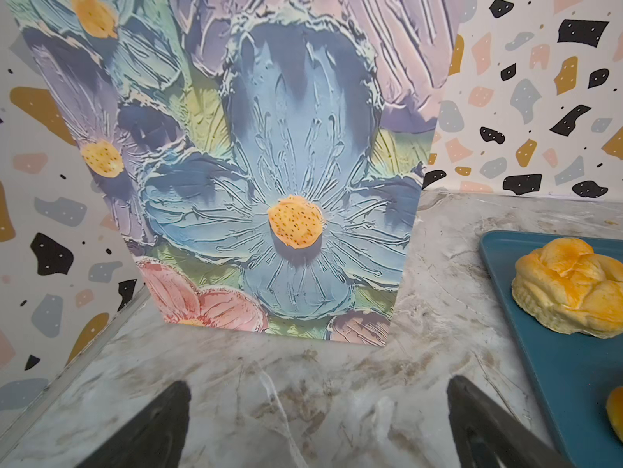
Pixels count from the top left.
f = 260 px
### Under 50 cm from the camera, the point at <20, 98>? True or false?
True

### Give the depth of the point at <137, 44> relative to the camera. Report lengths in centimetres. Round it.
Somewhere near 13 cm.

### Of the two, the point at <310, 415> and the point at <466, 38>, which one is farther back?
The point at <466, 38> lies farther out.

